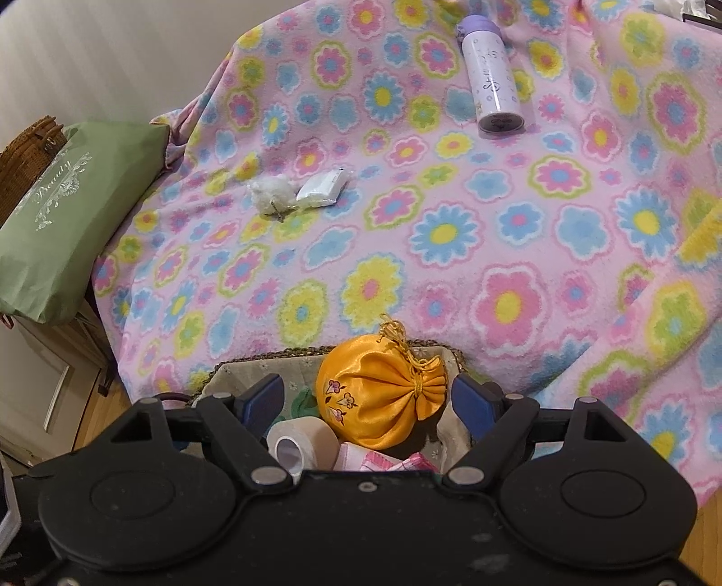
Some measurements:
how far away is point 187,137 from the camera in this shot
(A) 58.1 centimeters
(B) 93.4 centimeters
A
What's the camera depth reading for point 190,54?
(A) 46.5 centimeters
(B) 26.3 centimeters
A
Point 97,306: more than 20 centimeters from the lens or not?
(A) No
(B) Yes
B
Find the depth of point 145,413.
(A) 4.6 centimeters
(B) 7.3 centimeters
B
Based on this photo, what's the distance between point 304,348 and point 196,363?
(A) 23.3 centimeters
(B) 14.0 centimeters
B
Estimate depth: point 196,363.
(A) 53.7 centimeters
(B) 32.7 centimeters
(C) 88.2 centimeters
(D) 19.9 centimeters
B
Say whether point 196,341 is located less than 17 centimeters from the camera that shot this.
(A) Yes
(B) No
B
